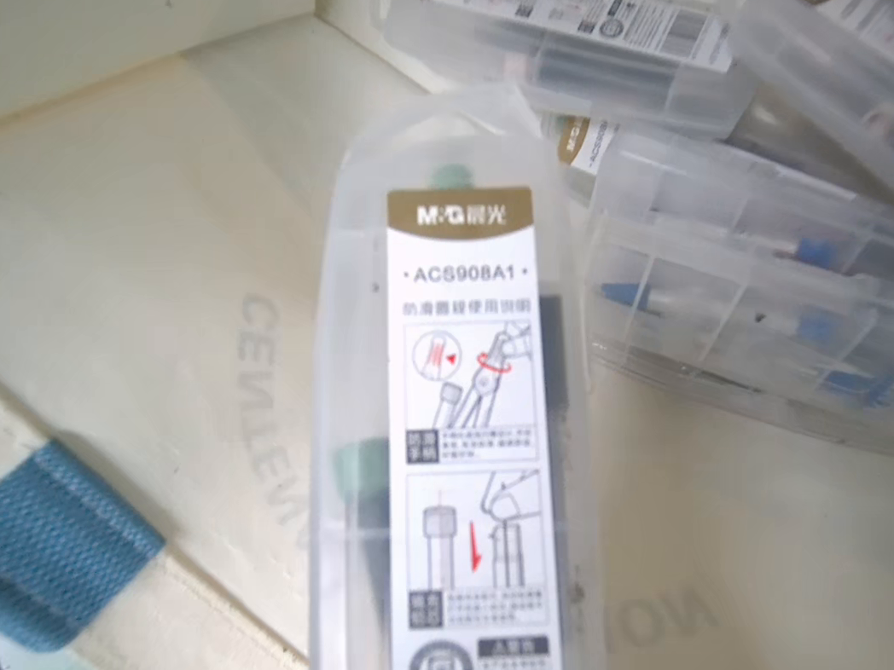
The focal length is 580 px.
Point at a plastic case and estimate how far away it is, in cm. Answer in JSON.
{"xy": [609, 51], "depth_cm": 19.5}
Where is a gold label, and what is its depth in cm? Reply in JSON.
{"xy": [461, 215], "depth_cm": 8.7}
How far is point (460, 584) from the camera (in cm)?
7.3
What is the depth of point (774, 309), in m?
0.182
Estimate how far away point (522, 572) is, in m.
0.073
